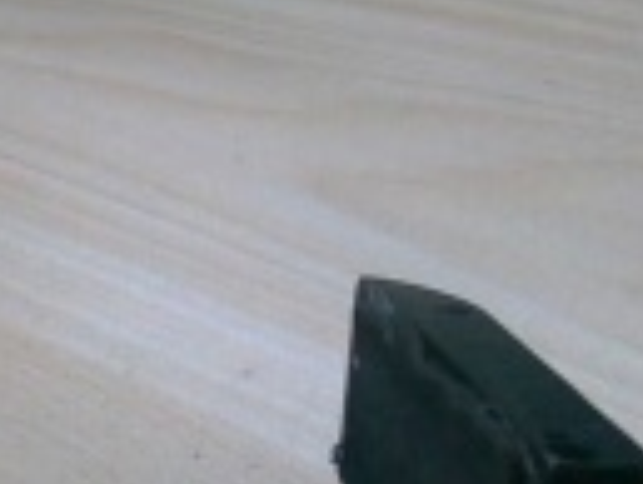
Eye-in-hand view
- Estimate the camera's range to pixel (266, 361).
a. 702 millimetres
b. 357 millimetres
c. 182 millimetres
- c.
- need distance pixel (381, 22) to pixel (107, 42)
a. 35 millimetres
b. 59 millimetres
- b.
- Tell me the distance between pixel (266, 361) and pixel (296, 386). No need to be exact.
- 7 millimetres
- If you stretched a string from pixel (97, 32) straight to pixel (326, 132), how long would it be?
a. 65 millimetres
b. 110 millimetres
- a.
- Pixel (97, 32) is how far from the camera?
a. 246 millimetres
b. 91 millimetres
c. 404 millimetres
d. 150 millimetres
- a.
- How much distance separates the camera from pixel (381, 22)?
a. 389 millimetres
b. 237 millimetres
- b.
- How far away from the viewer does pixel (555, 187) sit?
a. 108 millimetres
b. 374 millimetres
c. 58 millimetres
d. 201 millimetres
- d.
- Camera distance of pixel (296, 386)?
a. 178 millimetres
b. 769 millimetres
c. 1598 millimetres
d. 370 millimetres
- a.
